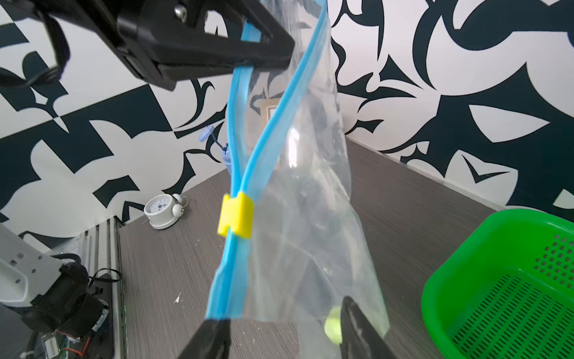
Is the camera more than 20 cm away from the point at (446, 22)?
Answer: yes
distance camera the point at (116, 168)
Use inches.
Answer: 26.1 in
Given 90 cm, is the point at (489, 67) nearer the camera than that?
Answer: yes
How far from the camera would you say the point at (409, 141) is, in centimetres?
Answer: 58.5 cm
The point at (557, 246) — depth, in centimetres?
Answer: 31.5 cm
